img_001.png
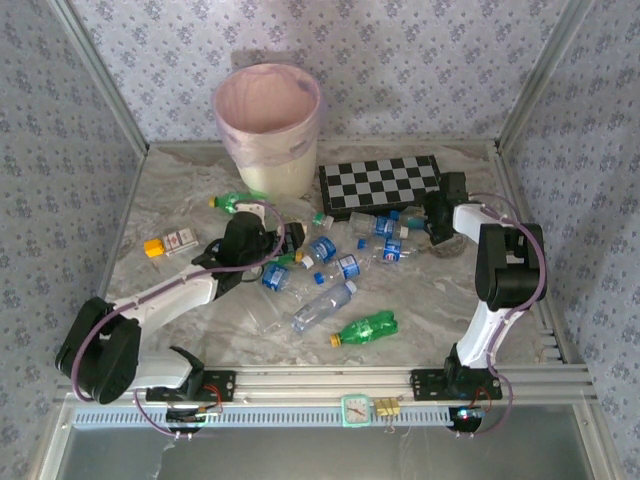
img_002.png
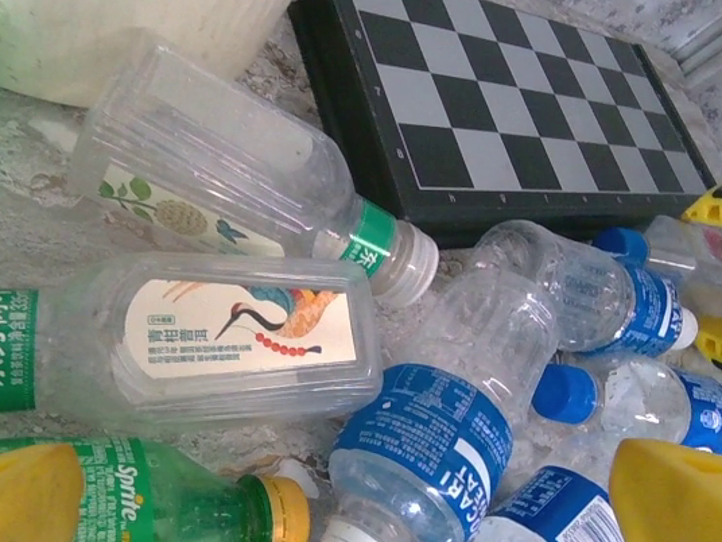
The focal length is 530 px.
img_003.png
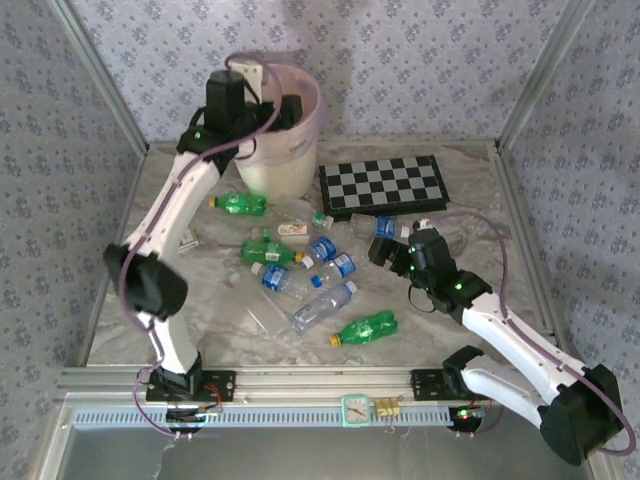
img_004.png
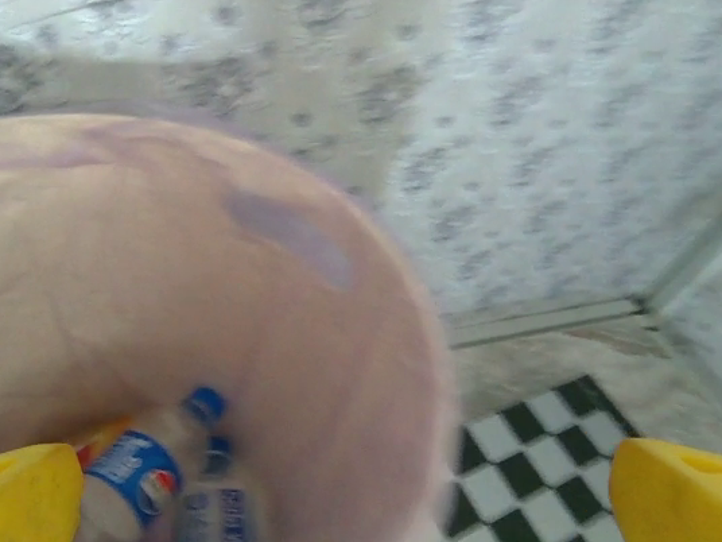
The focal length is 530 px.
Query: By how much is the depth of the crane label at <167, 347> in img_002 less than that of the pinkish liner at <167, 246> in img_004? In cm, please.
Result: 16.0 centimetres.
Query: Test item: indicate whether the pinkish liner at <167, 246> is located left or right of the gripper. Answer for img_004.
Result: Left.
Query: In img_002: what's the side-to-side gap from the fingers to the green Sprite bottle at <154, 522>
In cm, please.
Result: Left by 5.1 centimetres.
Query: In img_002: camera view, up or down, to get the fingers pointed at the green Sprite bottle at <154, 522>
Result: Down.
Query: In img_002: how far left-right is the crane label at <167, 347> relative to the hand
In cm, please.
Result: Left by 5.3 centimetres.
